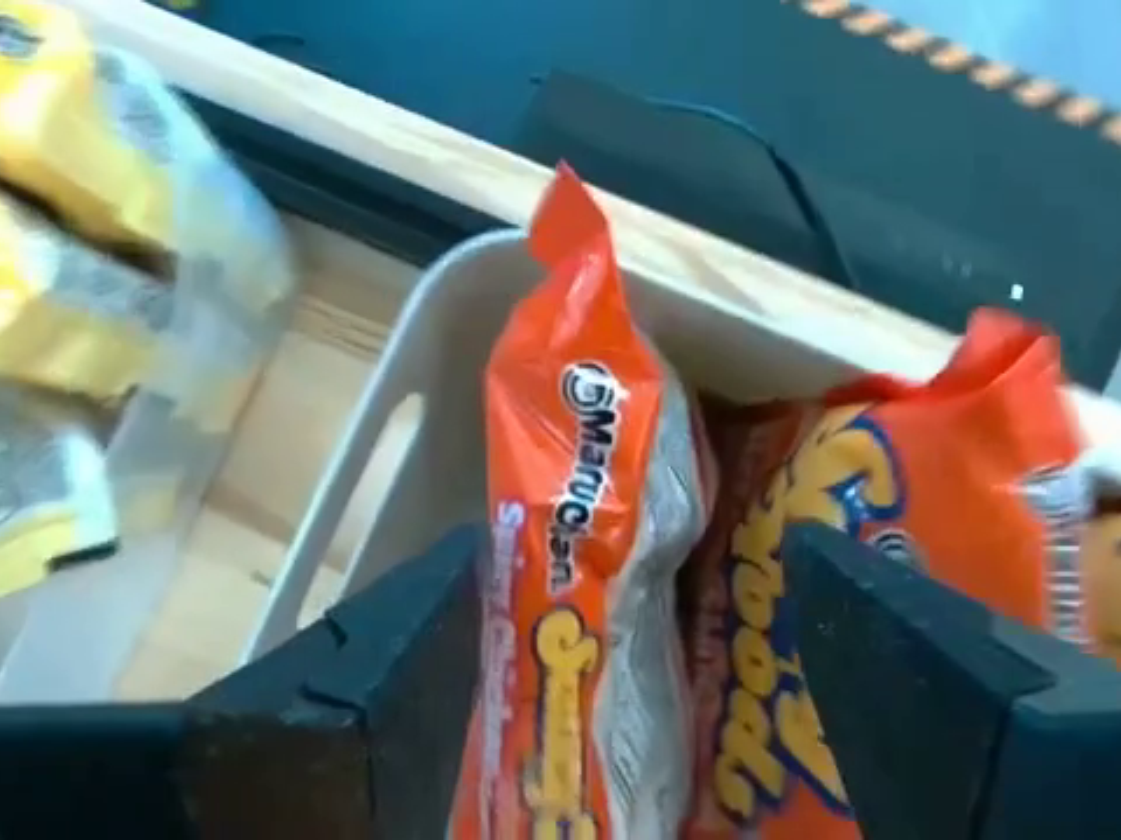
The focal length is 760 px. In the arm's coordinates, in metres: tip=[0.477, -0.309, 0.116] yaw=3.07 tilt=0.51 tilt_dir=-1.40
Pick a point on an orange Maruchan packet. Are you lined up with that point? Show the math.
Orange Maruchan packet: pixel (568, 467)
Where the gripper would land: (642, 551)
Gap right in the picture ≈ -0.011 m
Gap up in the picture ≈ 0.012 m
Picture right, in the arm's axes = (cos(yaw), sin(yaw)) = (cos(3.07), sin(3.07)) = (-0.997, 0.072)
Picture up, in the arm's axes = (-sin(yaw), cos(yaw)) = (-0.072, -0.997)
Move = gap right * picture right + gap up * picture up = -0.011 * (-0.997, 0.072) + 0.012 * (-0.072, -0.997) = (0.010, -0.013) m
Target = tip + move = (0.477, -0.309) + (0.010, -0.013) = (0.487, -0.322) m
Length of the move = sqrt(0.010^2 + (-0.013)^2) = 0.016 m
Lined up (within 0.02 m)? 0.016 < 0.02, so yes
